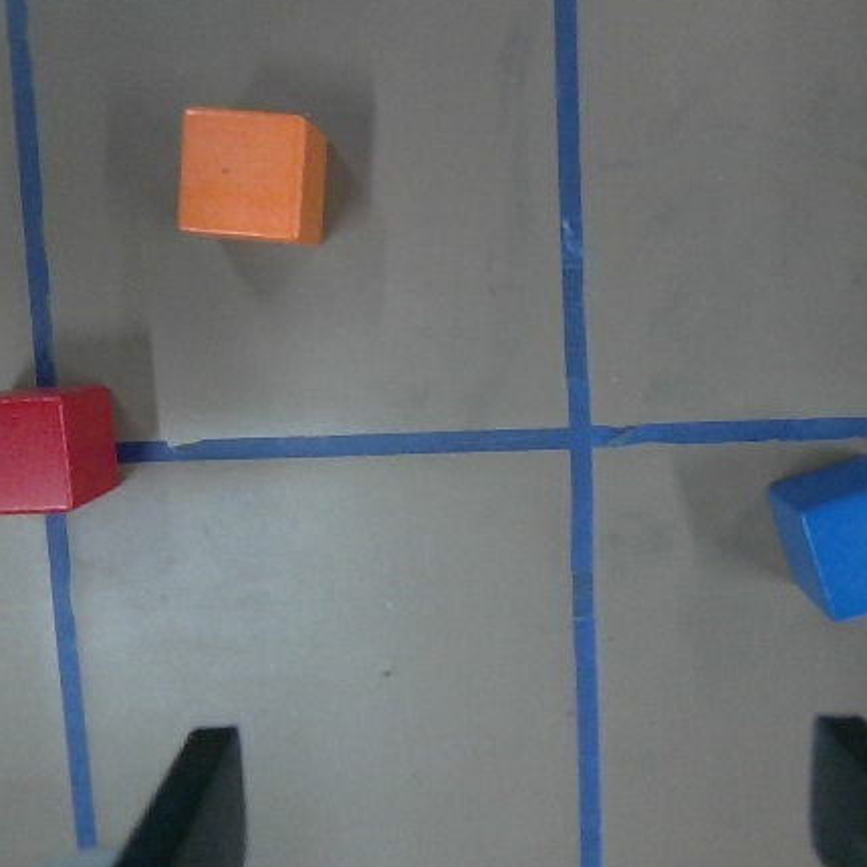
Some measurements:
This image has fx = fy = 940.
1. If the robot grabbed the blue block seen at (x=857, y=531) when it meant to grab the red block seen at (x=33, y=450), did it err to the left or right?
right
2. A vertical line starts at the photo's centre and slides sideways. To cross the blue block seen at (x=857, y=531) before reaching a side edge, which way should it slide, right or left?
right
